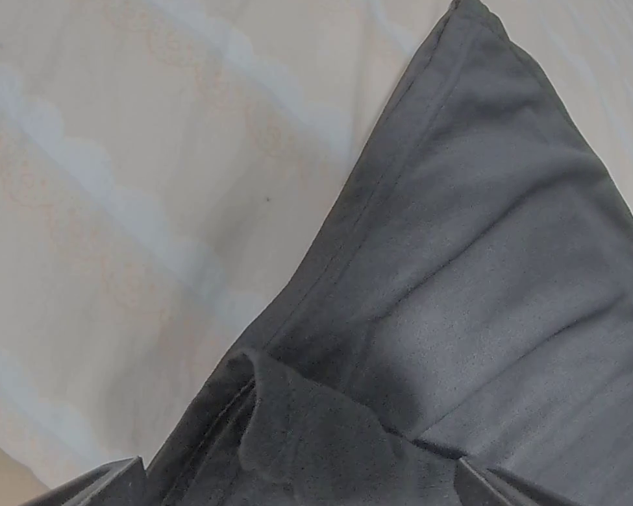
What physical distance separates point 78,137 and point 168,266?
61 millimetres

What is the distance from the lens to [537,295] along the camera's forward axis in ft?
0.498

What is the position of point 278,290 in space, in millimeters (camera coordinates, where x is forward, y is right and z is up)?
(124, -14, -14)

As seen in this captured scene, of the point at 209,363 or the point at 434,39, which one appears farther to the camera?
the point at 434,39

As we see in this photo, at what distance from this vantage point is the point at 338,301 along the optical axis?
11.9 centimetres

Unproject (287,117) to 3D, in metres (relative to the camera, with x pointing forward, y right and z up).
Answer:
(0.133, -0.011, 0.054)

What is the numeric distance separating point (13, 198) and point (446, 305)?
0.564 ft

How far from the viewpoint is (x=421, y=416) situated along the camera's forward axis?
12.6cm

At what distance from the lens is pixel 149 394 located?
0.104m

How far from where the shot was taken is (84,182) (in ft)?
0.348

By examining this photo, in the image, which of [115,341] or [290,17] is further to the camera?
[290,17]

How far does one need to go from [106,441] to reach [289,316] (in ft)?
0.273

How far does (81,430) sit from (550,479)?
0.809 feet

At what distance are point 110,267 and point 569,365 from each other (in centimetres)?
22.5

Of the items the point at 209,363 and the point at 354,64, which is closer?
the point at 209,363

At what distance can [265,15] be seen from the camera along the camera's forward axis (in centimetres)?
13.7

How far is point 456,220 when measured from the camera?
5.22 inches

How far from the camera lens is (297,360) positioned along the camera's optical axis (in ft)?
0.379

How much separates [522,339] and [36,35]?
25.7cm

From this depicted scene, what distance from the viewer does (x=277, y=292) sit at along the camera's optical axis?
0.405 feet

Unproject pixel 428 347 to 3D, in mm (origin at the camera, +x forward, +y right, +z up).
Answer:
(127, 45, -36)
